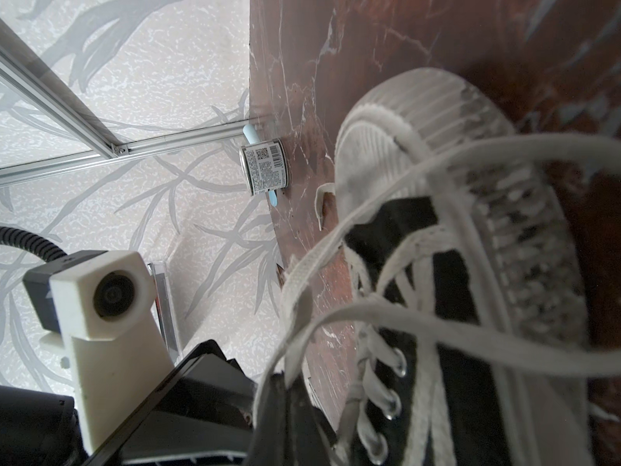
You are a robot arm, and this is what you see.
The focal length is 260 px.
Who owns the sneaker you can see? I can't tell from the photo who owns the sneaker.
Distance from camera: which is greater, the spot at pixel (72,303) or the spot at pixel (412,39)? The spot at pixel (412,39)
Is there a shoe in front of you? Yes, there is a shoe in view.
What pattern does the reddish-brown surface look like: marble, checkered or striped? Marble
